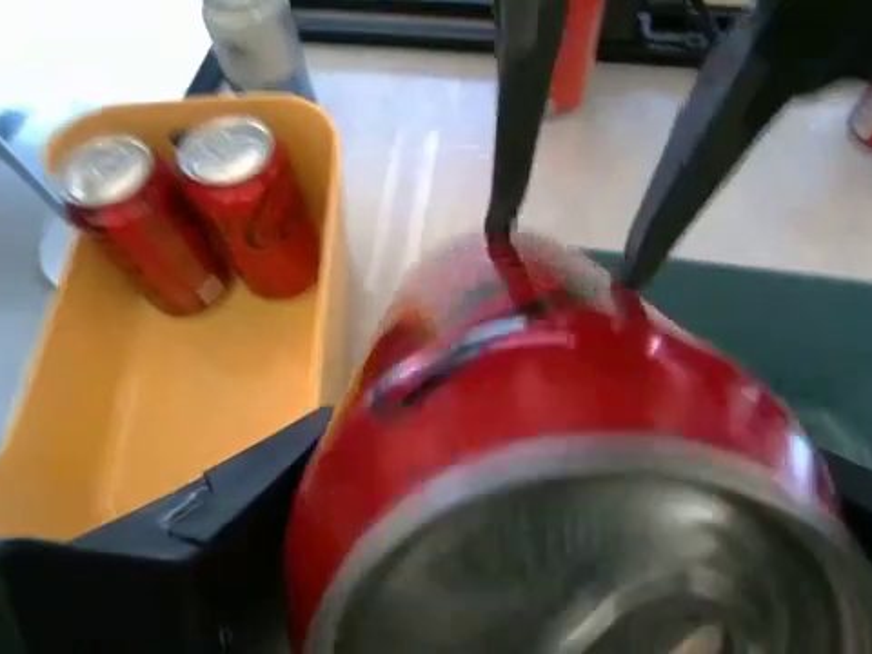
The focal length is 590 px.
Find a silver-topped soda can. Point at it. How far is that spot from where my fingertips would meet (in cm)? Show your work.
Where the fingertips would meet: at (510, 435), depth: about 11.0 cm
Silver-topped soda can: at (251, 26), depth: about 42.6 cm
Ahead = object depth - fingertip depth = 42.6 - 11.0 = 31.6 cm
Right of the fingertips: about -15.9 cm
Down from the fingertips: about -24.3 cm
Straight-line distance = sqrt(ahead^2 + right^2 + down^2) = sqrt(31.6^2 + (-15.9)^2 + (-24.3)^2) = 42.9 cm
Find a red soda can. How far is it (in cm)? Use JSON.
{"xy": [242, 189], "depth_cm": 33.7}
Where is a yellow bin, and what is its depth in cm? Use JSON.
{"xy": [157, 391], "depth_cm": 40.5}
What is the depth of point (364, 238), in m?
0.468
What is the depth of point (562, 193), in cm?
48.2
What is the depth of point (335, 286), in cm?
34.4
